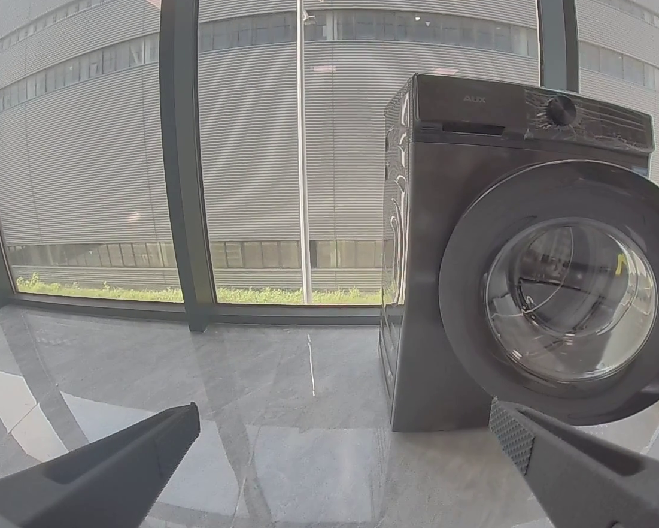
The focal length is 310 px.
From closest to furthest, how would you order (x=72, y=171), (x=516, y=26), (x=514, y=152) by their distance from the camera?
(x=514, y=152), (x=516, y=26), (x=72, y=171)

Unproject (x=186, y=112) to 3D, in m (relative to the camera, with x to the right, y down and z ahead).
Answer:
(-0.535, -0.556, 1.024)

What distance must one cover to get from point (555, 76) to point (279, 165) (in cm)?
113.9

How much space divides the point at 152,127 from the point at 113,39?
46.5 centimetres

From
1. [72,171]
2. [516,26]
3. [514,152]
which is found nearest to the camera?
[514,152]

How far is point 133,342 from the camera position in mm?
1153

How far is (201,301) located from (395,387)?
2.912ft

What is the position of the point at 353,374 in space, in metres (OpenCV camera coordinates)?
(0.078, 0.366, 0.999)

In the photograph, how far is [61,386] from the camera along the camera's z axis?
2.800 ft

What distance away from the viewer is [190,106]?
1048 millimetres

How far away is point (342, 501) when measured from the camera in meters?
0.582

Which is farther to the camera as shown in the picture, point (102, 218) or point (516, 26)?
point (102, 218)

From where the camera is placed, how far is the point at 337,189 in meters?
1.179

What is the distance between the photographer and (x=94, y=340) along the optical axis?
1.147 metres

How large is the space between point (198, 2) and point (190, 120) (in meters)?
0.503

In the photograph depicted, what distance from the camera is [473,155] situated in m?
0.507

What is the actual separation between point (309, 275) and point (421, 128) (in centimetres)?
89.3

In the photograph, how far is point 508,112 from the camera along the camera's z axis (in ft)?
1.543

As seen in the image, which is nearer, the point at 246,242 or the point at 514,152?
the point at 514,152

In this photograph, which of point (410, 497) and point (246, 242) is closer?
point (410, 497)

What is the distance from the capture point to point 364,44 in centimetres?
98.5

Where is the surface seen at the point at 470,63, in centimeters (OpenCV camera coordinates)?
(53.4, -75.5, 98.0)

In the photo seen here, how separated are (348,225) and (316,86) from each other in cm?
54.7
